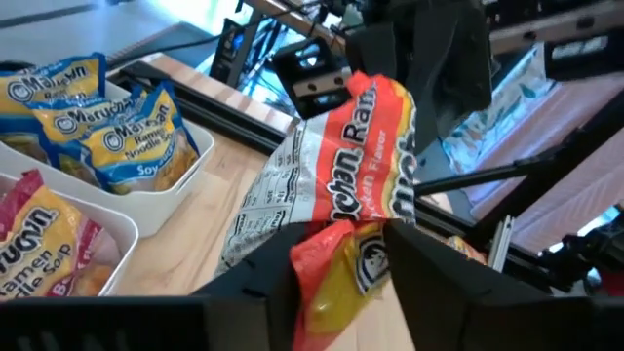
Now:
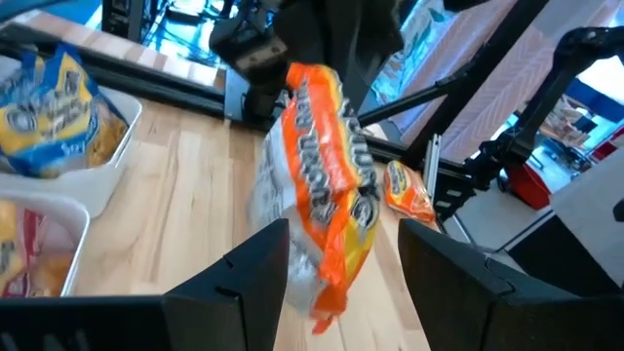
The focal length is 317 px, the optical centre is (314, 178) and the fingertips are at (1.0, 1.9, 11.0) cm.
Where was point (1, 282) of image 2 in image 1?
[48, 281]
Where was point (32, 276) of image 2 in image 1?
[76, 282]
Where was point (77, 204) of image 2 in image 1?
[132, 221]
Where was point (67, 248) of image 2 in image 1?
[113, 261]
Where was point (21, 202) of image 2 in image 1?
[87, 211]
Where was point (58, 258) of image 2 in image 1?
[102, 269]
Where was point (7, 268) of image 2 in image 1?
[57, 269]
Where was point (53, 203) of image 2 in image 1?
[112, 217]
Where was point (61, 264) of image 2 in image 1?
[104, 275]
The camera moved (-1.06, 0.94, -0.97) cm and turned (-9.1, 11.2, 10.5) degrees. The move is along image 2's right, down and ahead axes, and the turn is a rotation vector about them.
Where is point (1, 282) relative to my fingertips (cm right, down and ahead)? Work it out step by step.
In image 1: (48, 281)
Lens distortion: small
Without the rotation = (48, 281) rotated by (9.1, -11.2, -10.5) degrees = (-34, 301)
Shift in x = -34 − 1 = -35 px
Pixels from centre = -34 − 314 = -348 px
Depth = (focal length × move right − pixels from centre × move ahead) ÷ shift = (317 × (-1.06) − (-348) × (-0.97)) ÷ (-35) = (-336.02 − 337.56) ÷ (-35) = -673.58 ÷ (-35) = 19.2 cm
Right of the camera ≈ -19.2 cm
Down from the camera ≈ 6.4 cm
Offset = (right, down, depth) − fingertips = (-19.2, 6.4, 19.2) − (1.0, 1.9, 11.0) = (-20.2, 4.5, 8.2) cm
Would closing now pinch that exact spot? no
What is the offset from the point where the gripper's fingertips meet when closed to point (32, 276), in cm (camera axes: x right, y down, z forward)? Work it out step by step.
In image 1: (76, 282)
Lens distortion: small
Without the rotation = (76, 282) rotated by (9.1, -11.2, -10.5) degrees = (2, 294)
Shift in x = 2 − 32 = -30 px
Pixels from centre = 2 − 314 = -312 px
Depth = (focal length × move right − pixels from centre × move ahead) ÷ shift = (317 × (-1.06) − (-312) × (-0.97)) ÷ (-30) = (-336.02 − 302.64) ÷ (-30) = -638.66 ÷ (-30) = 21.3 cm
Right of the camera ≈ -19.3 cm
Down from the camera ≈ 6.7 cm
Offset = (right, down, depth) − fingertips = (-19.3, 6.7, 21.3) − (1.0, 1.9, 11.0) = (-20.3, 4.8, 10.3) cm
Would closing now pinch that exact spot? no
